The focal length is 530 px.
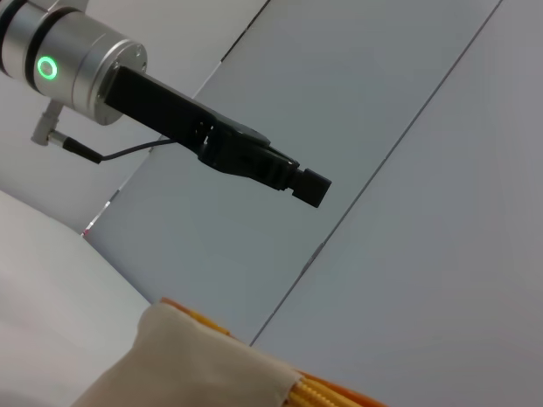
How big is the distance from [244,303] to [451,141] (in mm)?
340

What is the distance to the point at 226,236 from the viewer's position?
770 millimetres

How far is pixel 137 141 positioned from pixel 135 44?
63.0 centimetres

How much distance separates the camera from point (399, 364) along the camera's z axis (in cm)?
58.1

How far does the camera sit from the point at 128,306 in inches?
25.86

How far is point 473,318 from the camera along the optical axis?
0.568 m

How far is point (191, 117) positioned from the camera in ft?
0.971

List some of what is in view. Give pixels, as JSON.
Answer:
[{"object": "bag", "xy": [195, 368]}]

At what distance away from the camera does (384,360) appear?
59.0 cm

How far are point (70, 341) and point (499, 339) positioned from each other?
0.415 meters

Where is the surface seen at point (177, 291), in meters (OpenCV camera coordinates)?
(-0.136, 0.127, 0.767)

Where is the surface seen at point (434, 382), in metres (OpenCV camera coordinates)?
(0.171, 0.188, 0.558)

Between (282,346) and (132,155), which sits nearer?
(282,346)

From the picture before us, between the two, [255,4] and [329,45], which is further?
[255,4]

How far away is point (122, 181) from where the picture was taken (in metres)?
0.938

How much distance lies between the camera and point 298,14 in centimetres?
91.6

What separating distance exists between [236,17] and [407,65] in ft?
1.144

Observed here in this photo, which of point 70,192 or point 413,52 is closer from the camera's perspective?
point 413,52
